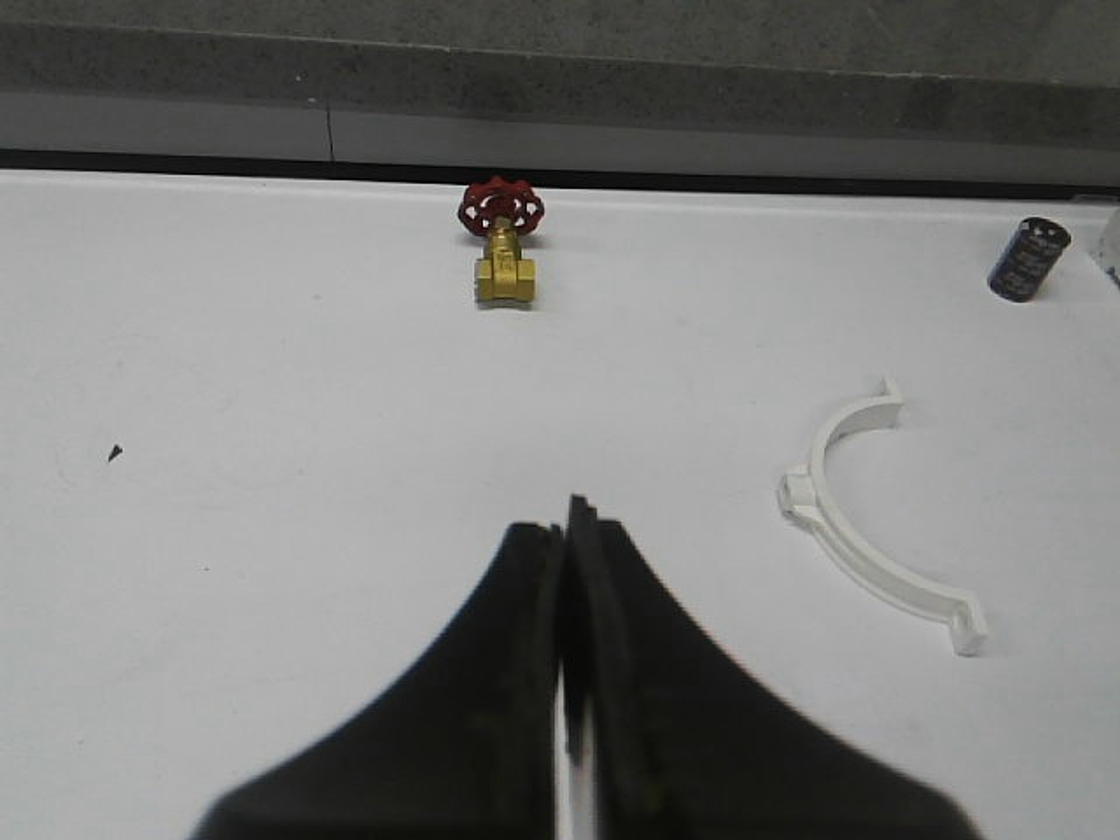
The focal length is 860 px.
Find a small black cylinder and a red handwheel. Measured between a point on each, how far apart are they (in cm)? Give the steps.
Small black cylinder: pixel (1040, 240), depth ≈ 51.4 cm
Red handwheel: pixel (496, 200), depth ≈ 51.5 cm
Offset across the image ≈ 32.4 cm
Depth offset = 51.5 - 51.4 = 0.1 cm
Total distance = sqrt(offset across the image^2 + depth offset^2) = sqrt(32.4^2 + 0.1^2) = 32.4 cm
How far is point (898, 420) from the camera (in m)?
0.466
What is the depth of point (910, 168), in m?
0.611
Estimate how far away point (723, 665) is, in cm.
8.2
